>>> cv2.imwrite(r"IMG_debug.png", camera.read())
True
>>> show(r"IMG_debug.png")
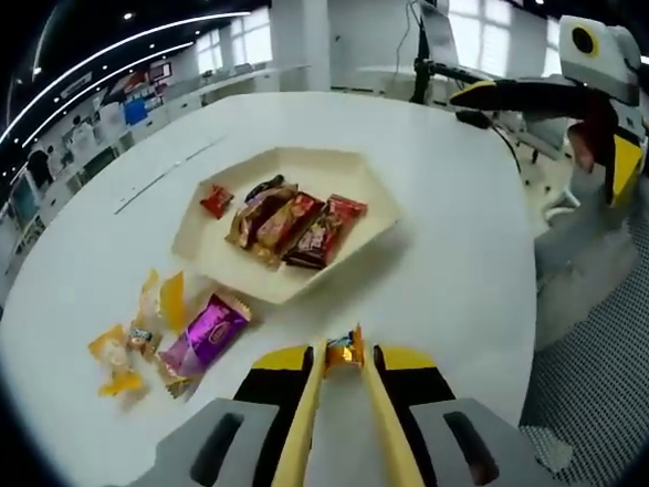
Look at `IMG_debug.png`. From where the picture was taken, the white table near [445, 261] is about 18.0cm away.
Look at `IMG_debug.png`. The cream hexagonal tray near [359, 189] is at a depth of 24.2cm.
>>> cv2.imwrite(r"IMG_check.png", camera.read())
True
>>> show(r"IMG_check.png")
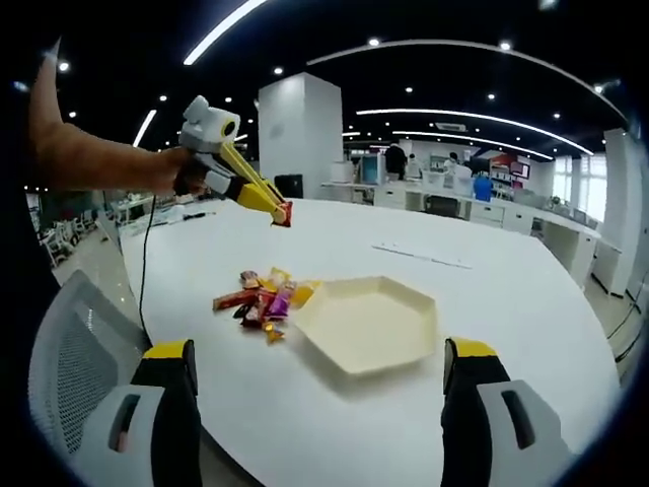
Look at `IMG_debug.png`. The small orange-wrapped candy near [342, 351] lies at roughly 12.1cm from the camera.
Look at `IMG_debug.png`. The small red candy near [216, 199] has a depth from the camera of 23.4cm.
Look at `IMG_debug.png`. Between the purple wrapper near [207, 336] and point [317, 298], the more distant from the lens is point [317, 298].
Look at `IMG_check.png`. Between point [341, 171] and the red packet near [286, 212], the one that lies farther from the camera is point [341, 171].
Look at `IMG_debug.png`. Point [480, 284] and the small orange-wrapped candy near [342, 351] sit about 12.8cm from each other.
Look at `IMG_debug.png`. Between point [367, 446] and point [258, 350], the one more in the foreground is point [367, 446].
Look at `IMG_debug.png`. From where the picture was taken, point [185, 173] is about 34.7cm away.
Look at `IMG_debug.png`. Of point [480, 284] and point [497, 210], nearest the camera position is point [480, 284].
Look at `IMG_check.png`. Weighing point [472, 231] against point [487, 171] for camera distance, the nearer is point [472, 231].
